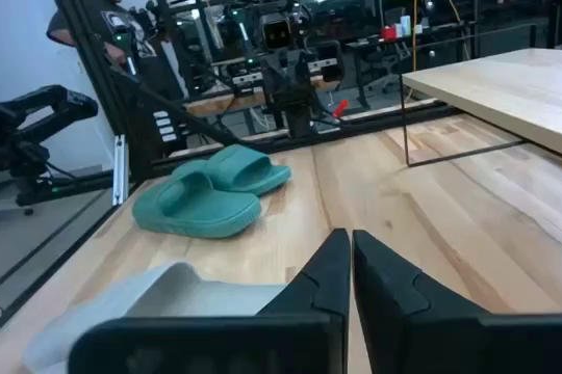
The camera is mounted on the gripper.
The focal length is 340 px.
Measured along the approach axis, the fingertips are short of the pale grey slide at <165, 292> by 15.8 cm.
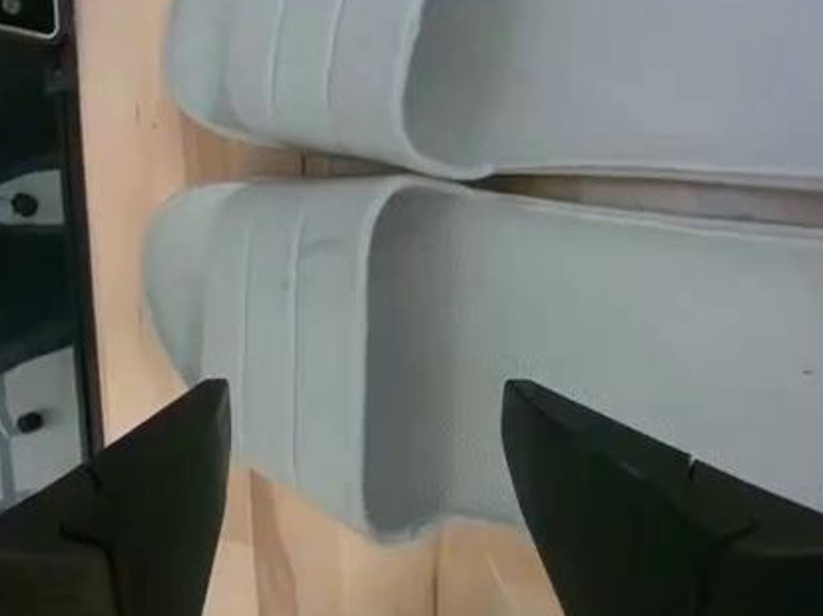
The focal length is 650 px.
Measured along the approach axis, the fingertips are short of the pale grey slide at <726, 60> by 6.0 cm.
